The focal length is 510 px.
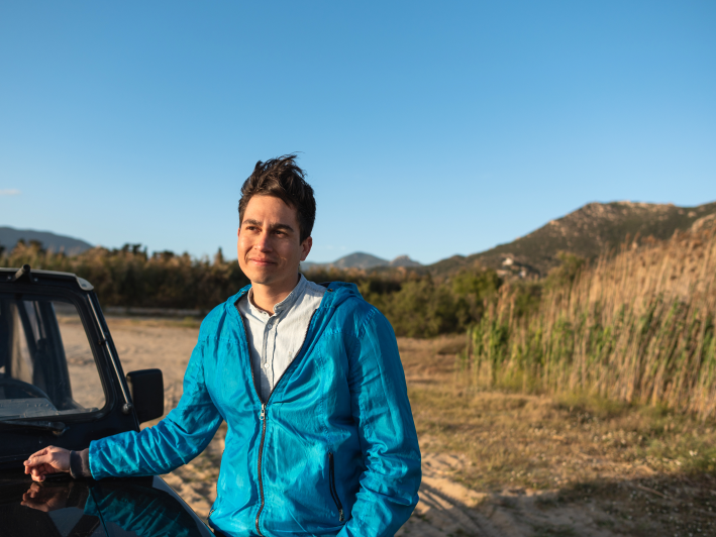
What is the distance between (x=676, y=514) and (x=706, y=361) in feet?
9.80

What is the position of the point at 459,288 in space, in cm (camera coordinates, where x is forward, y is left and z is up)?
(1752, -349, -68)

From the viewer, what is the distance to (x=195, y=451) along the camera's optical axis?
1.87m

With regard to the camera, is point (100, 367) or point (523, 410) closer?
point (100, 367)

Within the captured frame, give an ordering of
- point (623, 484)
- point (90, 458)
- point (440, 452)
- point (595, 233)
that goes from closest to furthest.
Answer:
point (90, 458) < point (623, 484) < point (440, 452) < point (595, 233)

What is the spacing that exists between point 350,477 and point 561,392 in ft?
21.8

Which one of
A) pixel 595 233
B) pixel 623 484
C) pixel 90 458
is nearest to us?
pixel 90 458

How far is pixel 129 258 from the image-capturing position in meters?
19.9

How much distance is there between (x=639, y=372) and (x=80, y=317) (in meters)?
6.99

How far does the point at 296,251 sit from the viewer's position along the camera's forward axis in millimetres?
1743

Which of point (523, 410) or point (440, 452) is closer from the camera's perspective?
point (440, 452)

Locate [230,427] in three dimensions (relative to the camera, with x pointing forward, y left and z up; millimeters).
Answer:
(1793, 452, -565)

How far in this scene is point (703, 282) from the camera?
6989mm

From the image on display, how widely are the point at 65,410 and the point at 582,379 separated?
6954 millimetres

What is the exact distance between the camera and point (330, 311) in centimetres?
166

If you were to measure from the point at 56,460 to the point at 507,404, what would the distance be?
20.7 feet

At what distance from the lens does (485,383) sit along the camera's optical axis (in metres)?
8.42

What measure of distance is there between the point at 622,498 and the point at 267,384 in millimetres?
3974

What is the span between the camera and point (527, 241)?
43.9 meters

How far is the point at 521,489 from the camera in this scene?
4525 mm

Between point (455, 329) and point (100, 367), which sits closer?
point (100, 367)

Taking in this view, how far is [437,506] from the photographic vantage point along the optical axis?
4.19 meters

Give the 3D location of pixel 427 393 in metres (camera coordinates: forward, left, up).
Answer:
(7.89, -1.07, -1.93)
